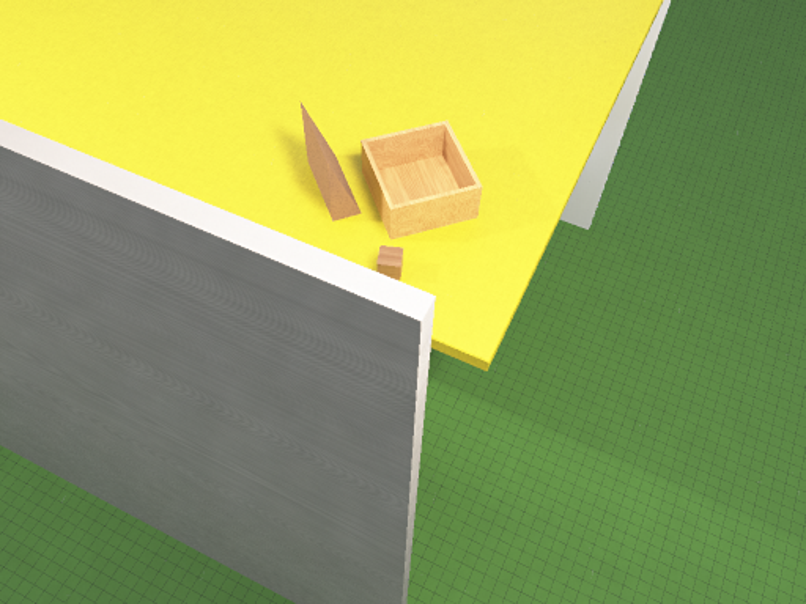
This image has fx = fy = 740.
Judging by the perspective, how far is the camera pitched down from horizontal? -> 57 degrees
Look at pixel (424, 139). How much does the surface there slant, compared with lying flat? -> 90 degrees
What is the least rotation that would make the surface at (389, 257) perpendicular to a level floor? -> 88 degrees
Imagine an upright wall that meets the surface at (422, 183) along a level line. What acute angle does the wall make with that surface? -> 90 degrees
